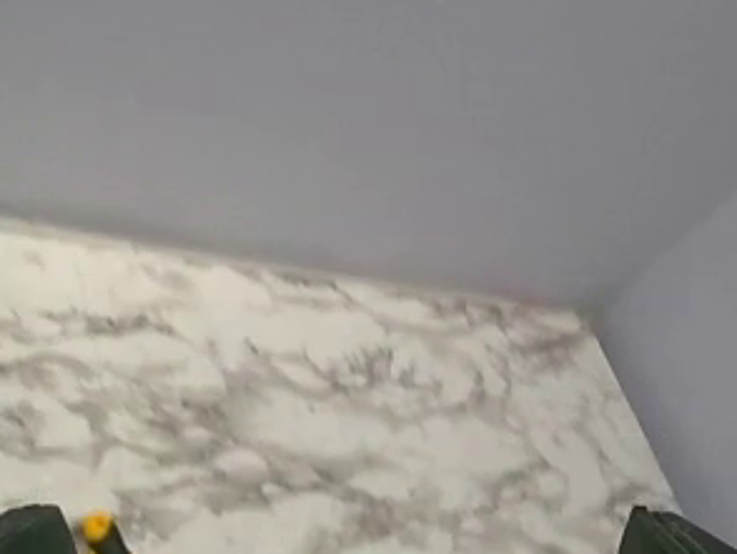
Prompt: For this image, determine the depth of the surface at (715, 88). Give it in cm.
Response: about 86.0 centimeters

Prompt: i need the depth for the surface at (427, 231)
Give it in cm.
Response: about 89.8 centimeters

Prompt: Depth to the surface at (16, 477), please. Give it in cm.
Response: about 59.1 centimeters

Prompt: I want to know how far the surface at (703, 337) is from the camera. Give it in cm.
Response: about 101.4 centimeters

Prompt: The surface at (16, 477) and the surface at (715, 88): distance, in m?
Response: about 0.643 meters

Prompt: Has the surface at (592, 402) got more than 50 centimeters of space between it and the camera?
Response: yes

